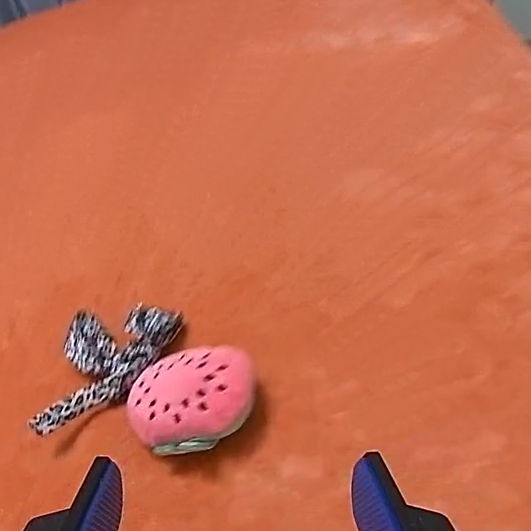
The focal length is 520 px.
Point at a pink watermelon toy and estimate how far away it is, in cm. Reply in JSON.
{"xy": [198, 395], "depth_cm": 26.6}
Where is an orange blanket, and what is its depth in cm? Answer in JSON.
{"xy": [323, 157], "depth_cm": 42.8}
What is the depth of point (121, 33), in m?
0.869
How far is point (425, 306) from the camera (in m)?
0.303
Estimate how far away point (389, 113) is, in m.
0.453
